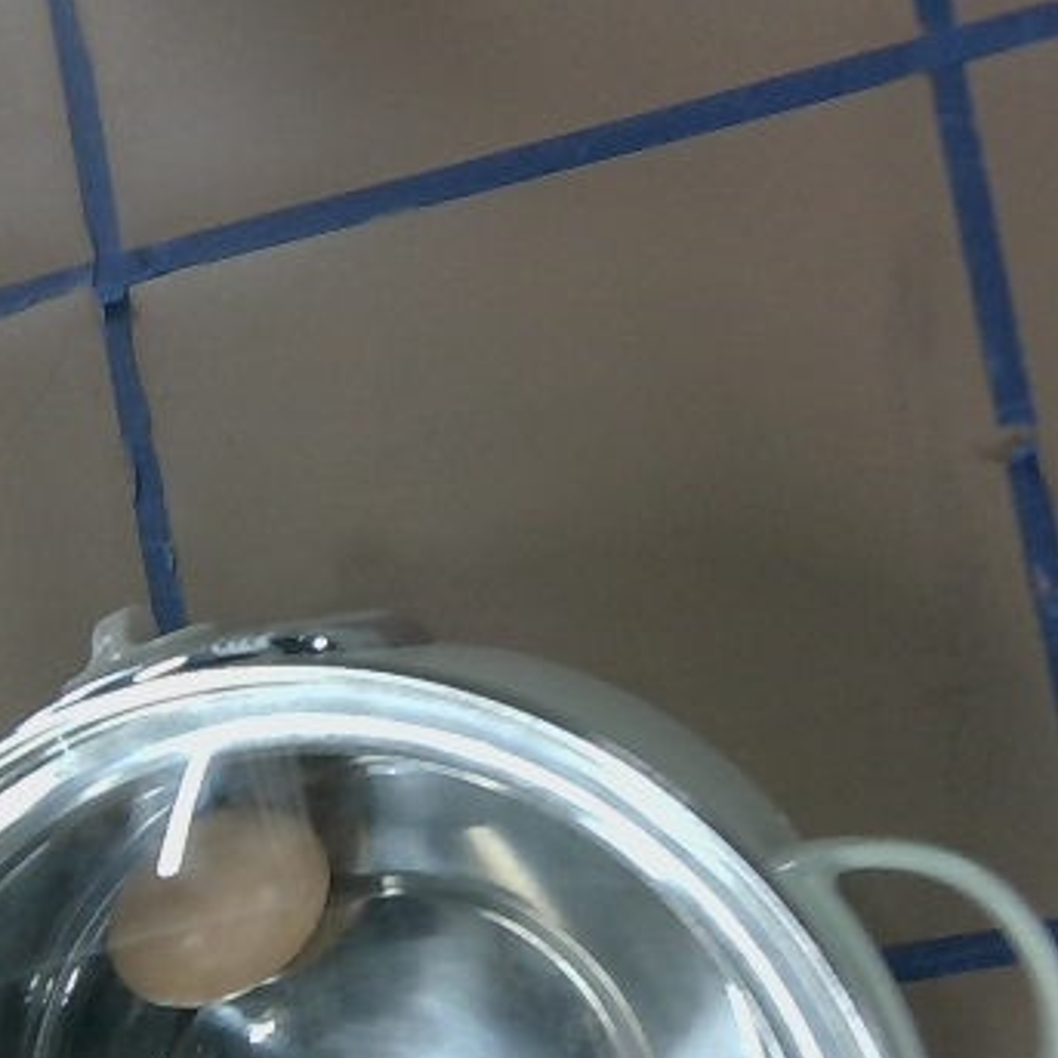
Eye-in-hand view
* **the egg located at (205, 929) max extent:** 2.4 inches
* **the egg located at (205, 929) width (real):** 1.4 inches
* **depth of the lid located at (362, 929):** 14.3 inches
